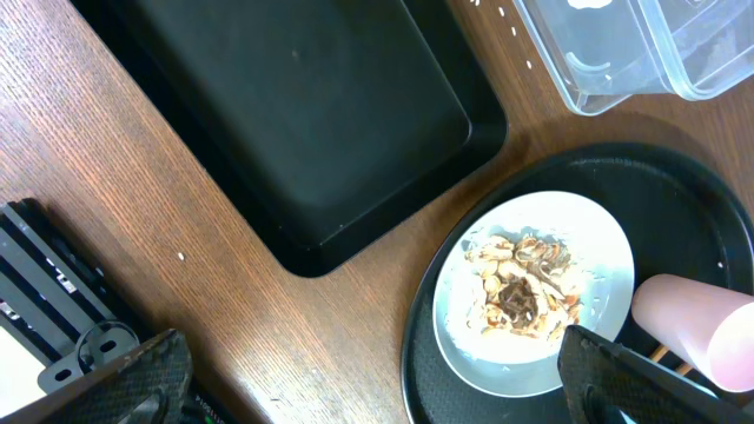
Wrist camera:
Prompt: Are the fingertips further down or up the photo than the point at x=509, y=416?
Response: up

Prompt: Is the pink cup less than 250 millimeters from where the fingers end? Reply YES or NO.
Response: NO

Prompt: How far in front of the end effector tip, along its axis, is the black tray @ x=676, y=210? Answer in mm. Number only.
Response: 250

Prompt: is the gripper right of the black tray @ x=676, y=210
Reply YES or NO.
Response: NO

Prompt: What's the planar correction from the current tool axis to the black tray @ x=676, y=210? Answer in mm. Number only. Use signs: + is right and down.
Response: 280, 82

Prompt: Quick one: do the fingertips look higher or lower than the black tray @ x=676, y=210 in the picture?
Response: lower

